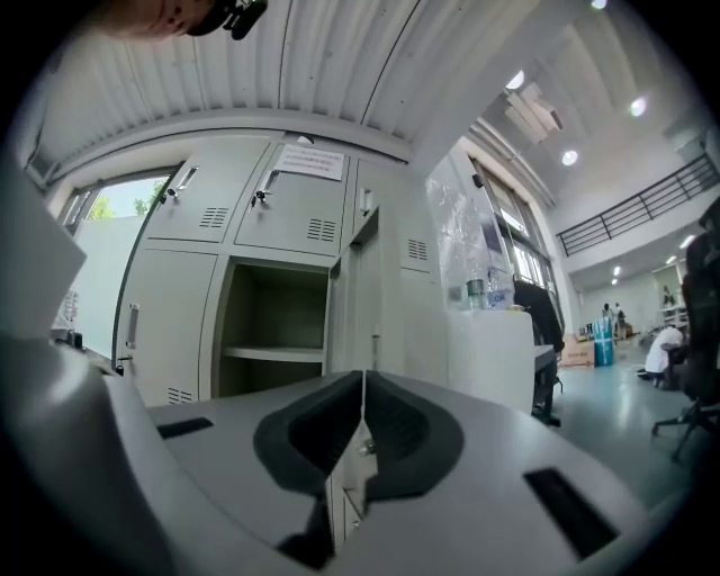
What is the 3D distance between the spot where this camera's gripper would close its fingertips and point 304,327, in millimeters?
629

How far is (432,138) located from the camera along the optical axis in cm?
106.2

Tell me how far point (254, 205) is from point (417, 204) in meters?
0.528

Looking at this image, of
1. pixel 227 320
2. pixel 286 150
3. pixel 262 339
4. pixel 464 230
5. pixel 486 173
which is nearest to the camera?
pixel 227 320

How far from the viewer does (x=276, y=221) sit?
389 mm

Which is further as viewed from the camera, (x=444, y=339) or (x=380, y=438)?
(x=444, y=339)

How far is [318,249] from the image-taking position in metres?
0.406

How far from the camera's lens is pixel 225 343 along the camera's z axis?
32.8 cm

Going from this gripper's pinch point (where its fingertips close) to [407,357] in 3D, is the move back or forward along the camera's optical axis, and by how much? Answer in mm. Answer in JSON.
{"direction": "forward", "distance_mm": 296}

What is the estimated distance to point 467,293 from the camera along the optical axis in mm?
564

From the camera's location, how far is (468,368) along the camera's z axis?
1.336 feet

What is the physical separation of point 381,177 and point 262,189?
1.315ft

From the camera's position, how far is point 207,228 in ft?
1.070

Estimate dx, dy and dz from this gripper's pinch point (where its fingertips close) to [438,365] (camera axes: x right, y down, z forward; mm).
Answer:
(216, 159, 317)

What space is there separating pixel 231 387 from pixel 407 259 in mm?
605

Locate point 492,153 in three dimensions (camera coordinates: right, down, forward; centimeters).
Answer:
(284.3, -295.9, 258.7)

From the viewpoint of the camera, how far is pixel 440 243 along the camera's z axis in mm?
591

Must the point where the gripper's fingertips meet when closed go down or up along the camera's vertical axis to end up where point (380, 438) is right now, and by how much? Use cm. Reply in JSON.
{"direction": "down", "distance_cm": 3.7}

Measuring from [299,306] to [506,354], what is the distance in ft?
2.635

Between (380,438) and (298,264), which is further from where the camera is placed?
(298,264)

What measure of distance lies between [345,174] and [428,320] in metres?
0.522

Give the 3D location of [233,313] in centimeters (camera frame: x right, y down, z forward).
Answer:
(-33.4, 6.5, 37.7)

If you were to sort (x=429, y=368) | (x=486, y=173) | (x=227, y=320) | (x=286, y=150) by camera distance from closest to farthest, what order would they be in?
(x=227, y=320), (x=429, y=368), (x=286, y=150), (x=486, y=173)

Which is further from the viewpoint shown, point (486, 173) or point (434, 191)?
point (486, 173)

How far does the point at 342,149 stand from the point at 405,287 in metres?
1.392

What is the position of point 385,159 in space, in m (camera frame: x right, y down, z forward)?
(0.202, -1.143, 1.286)

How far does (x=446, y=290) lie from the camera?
528mm
